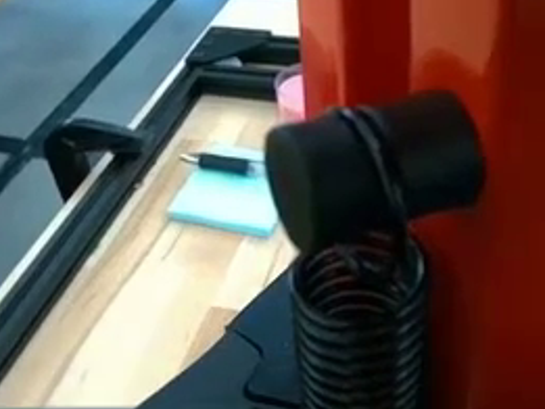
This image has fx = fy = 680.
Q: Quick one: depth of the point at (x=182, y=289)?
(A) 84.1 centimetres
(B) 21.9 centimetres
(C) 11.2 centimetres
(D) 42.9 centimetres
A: D
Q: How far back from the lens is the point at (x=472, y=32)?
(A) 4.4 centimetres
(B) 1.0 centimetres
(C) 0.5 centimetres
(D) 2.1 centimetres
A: A
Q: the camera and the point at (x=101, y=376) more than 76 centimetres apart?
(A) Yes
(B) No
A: B
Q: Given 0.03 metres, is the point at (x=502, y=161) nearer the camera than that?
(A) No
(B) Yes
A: A
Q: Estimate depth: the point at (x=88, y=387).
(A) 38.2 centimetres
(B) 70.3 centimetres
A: A
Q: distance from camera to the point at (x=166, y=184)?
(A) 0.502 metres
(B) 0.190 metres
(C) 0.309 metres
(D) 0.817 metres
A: A
